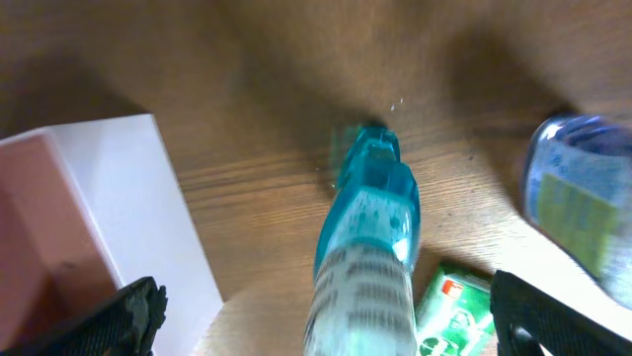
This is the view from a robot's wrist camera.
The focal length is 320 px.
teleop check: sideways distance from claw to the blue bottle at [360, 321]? Right by 1.2 centimetres.
